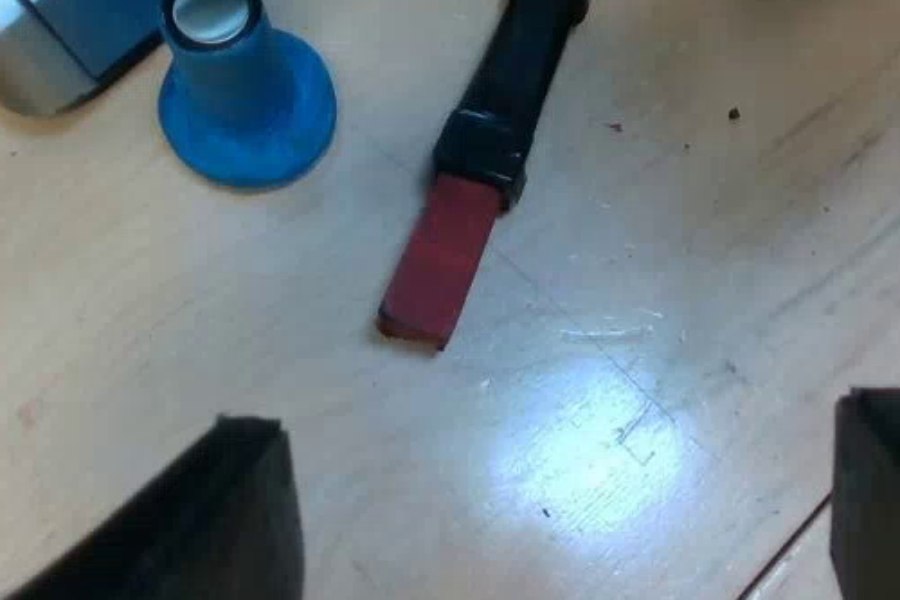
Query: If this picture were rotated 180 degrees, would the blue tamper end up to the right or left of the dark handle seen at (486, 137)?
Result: right
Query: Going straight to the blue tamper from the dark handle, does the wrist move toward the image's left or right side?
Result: left
